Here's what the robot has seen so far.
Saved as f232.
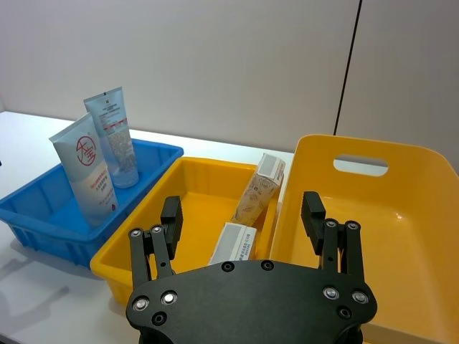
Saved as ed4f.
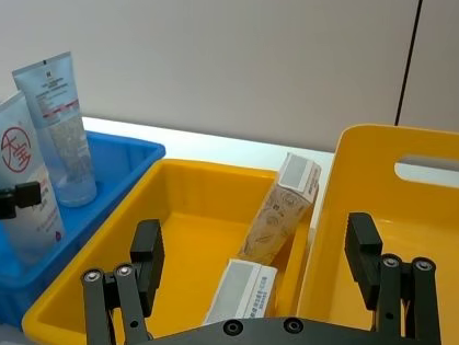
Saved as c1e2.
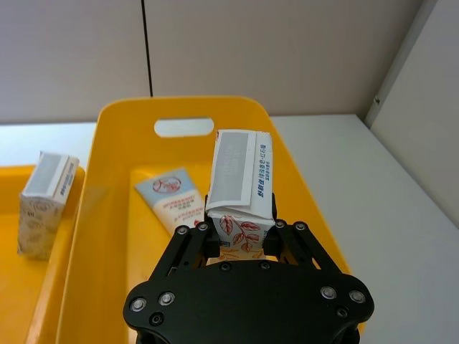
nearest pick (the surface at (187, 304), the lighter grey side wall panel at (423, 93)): The surface at (187, 304).
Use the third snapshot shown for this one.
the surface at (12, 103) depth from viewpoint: 40.8 cm.
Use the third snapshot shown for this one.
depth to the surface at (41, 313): 19.2 cm.
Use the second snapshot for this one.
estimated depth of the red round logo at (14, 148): 34.7 cm.
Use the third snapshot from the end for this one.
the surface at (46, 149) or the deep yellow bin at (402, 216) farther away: The surface at (46, 149).
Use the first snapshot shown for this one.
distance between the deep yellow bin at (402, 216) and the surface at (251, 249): 30.1 cm.
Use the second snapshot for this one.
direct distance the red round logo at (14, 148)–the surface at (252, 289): 22.4 cm.
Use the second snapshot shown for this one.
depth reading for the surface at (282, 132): 60.4 cm.
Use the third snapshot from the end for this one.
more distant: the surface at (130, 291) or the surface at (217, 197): The surface at (217, 197).
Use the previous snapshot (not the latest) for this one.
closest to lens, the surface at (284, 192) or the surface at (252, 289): The surface at (252, 289).
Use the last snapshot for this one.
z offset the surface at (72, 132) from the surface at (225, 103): 10.7 cm.
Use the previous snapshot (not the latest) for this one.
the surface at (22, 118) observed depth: 35.8 cm.
